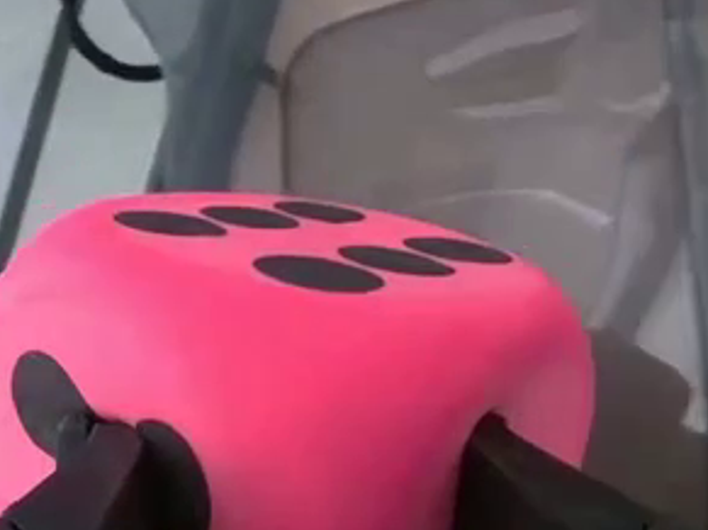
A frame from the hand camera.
Please compare the grey tray @ 502,79 and the red dotted dice @ 271,407 and say which is nearer to the camera. Format: JSON
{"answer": "red dotted dice"}
dist the grey tray @ 502,79 to the red dotted dice @ 271,407? Give it in cm. Format: JSON
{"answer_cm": 17.6}
Compute the depth of the spot at 565,241 in camera coordinates. Give it in cm. Format: JSON
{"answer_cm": 22.2}
What's the camera depth reading for the spot at 339,446? Give it in cm. Format: JSON
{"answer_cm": 8.2}
